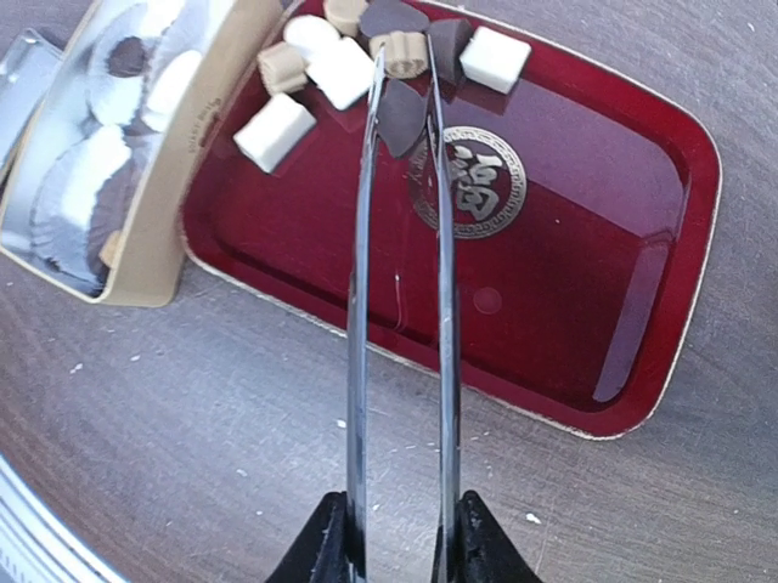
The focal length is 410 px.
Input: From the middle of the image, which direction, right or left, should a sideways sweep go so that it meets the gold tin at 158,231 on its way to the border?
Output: left
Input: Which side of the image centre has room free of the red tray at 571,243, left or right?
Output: left
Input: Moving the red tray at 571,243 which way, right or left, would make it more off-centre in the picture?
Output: right
